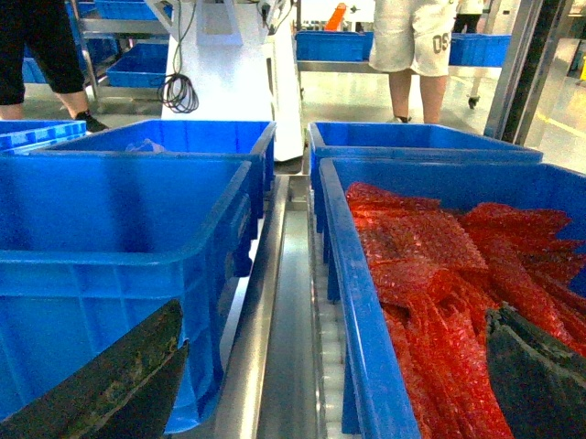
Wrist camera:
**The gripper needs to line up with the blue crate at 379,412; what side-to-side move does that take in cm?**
2.2 cm to the right

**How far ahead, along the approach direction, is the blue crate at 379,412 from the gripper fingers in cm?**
1.1 cm

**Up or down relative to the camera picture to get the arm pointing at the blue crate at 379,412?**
down

